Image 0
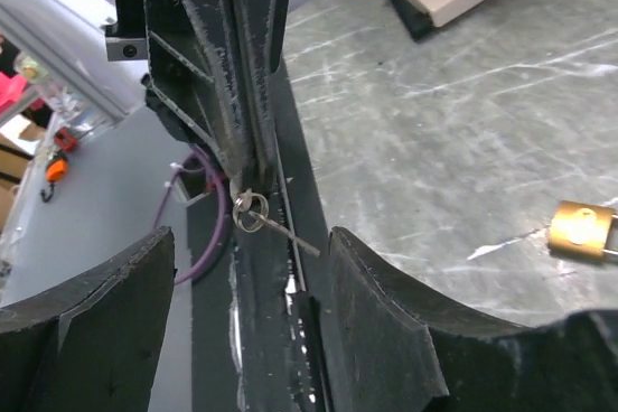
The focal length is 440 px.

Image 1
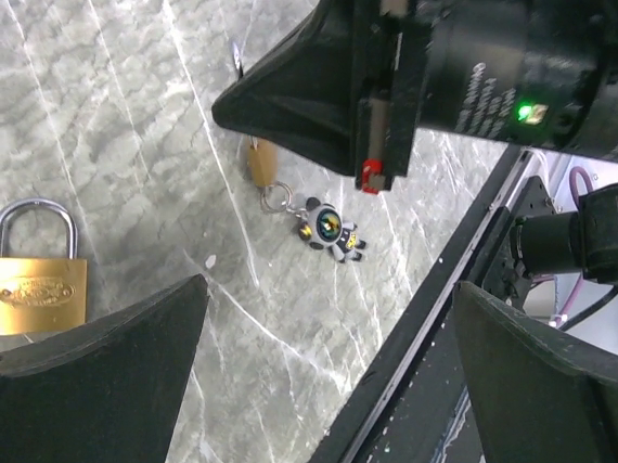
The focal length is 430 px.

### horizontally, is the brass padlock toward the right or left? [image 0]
right

